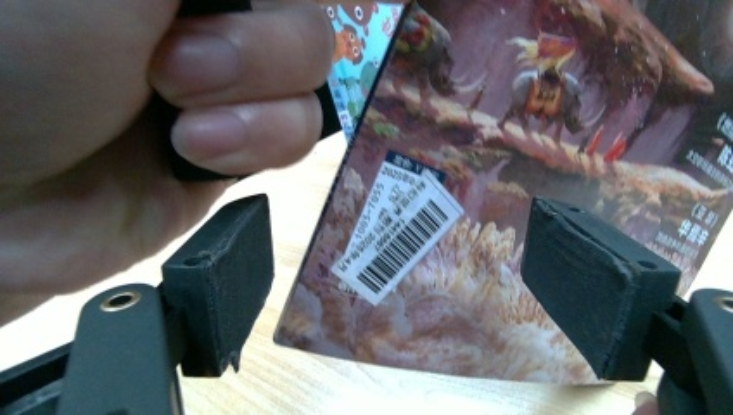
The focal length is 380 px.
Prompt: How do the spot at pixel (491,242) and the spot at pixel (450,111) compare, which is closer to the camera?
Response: spot at pixel (450,111)

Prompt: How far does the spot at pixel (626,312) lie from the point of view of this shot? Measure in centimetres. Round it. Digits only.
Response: 7

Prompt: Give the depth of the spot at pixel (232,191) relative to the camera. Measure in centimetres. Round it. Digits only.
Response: 50

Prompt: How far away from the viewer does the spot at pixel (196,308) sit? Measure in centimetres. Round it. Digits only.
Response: 8

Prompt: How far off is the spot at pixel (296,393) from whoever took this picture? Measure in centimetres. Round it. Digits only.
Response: 21

